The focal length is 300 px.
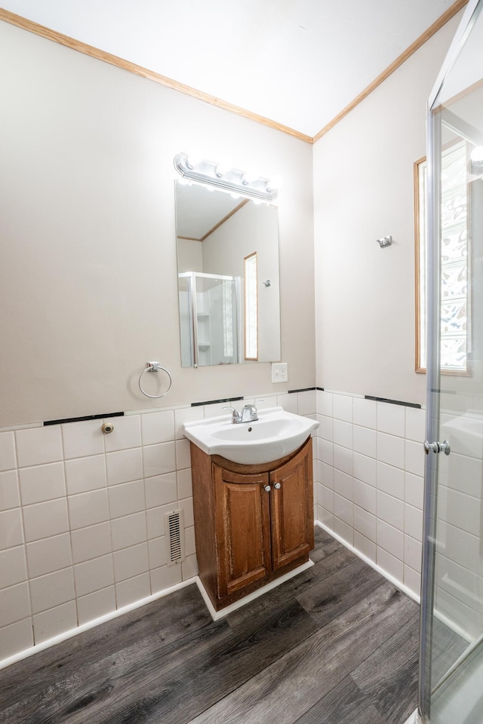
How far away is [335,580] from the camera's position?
1.58 metres

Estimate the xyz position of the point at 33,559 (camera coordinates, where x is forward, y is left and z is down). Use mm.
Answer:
(1254, 868, 827)

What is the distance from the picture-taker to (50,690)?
44.3 inches

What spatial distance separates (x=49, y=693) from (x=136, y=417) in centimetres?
104

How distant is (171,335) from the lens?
1511 millimetres

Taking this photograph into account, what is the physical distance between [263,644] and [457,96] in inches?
84.2

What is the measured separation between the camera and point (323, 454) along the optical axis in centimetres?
201

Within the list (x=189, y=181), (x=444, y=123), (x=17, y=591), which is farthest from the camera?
(x=189, y=181)

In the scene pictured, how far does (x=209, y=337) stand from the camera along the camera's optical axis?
5.30ft

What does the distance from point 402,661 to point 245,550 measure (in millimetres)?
715

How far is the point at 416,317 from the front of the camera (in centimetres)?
139

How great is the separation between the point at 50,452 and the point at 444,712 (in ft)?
5.46

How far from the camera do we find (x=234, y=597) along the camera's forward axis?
1.45 metres

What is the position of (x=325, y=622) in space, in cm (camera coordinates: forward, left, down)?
(135, -38, 117)

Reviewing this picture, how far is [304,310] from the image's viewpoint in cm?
195

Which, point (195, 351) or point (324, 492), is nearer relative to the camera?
point (195, 351)

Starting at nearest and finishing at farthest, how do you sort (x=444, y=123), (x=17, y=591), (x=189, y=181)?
(x=444, y=123), (x=17, y=591), (x=189, y=181)

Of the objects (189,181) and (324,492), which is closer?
(189,181)

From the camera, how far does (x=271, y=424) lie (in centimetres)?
166

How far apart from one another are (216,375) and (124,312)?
57cm

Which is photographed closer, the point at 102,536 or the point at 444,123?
the point at 444,123

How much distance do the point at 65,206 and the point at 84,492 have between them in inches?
49.0

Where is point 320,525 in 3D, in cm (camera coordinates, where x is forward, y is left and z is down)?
(204, -54, 111)
